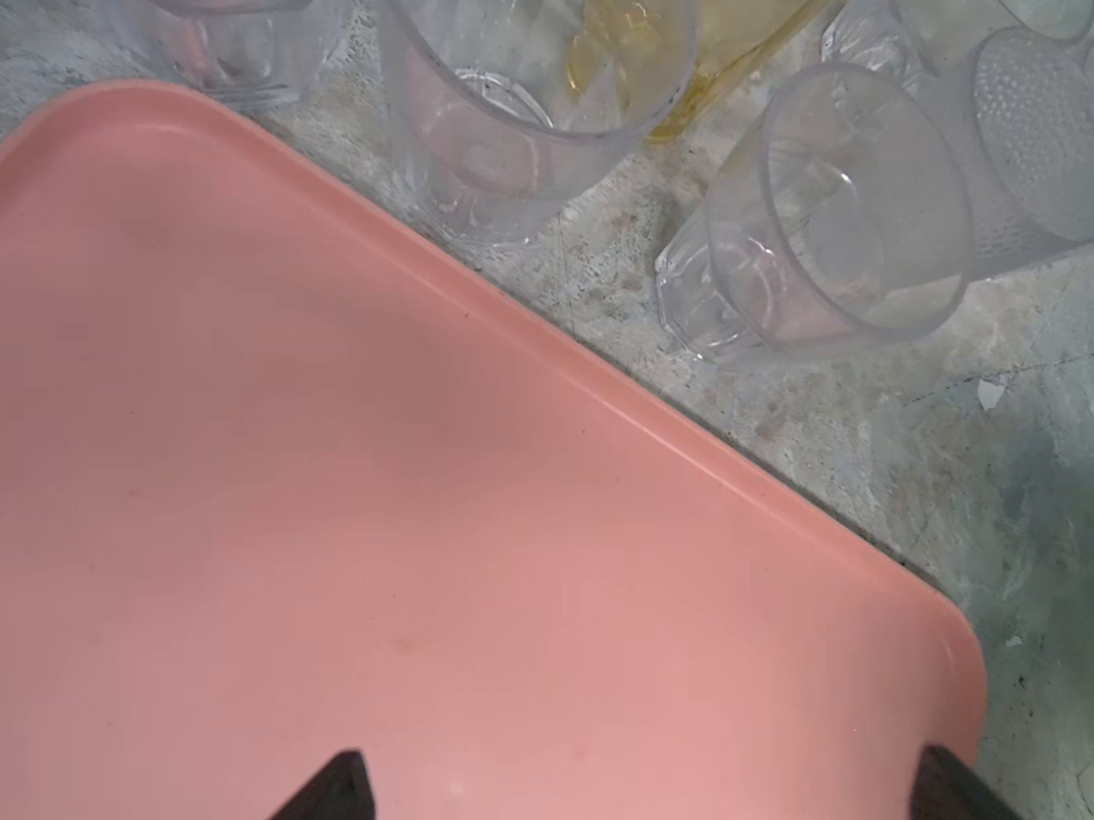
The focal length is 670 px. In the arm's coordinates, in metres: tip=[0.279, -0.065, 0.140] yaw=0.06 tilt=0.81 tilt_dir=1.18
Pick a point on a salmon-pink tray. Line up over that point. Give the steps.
Salmon-pink tray: at (178, 500)
Going straight down, the gripper lands at: (472, 656)
Error right in the image ~ -0.085 m
Error up in the image ~ 0.043 m
Image right, in the arm's axes = (cos(yaw), sin(yaw)) = (cos(0.06), sin(0.06)) = (0.998, 0.060)
Image up, in the arm's axes = (-sin(yaw), cos(yaw)) = (-0.060, 0.998)
Move = error right * image right + error up * image up = -0.085 * (0.998, 0.060) + 0.043 * (-0.060, 0.998) = (-0.087, 0.038) m
New position = tip + move = (0.279, -0.065) + (-0.087, 0.038) = (0.192, -0.027) m
Distance to move = sqrt((-0.087)**2 + 0.038**2) = 0.095 m
Lined up before the move (within 0.02 m)? 0.095 >= 0.02, so no
